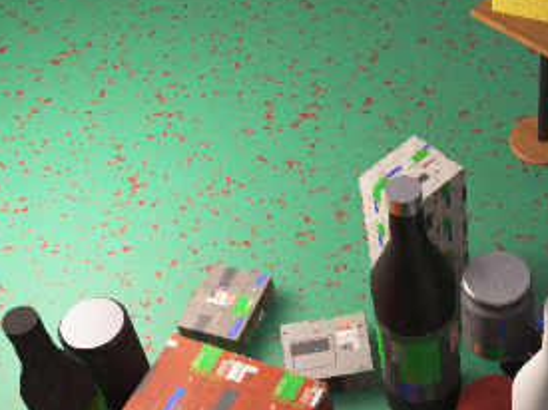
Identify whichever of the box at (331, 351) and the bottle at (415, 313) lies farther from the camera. The box.
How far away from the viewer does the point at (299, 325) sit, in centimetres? About 118.1 centimetres.
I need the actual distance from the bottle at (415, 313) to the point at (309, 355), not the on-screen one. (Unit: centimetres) About 20.5 centimetres.
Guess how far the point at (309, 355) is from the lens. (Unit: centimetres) About 115.4 centimetres.
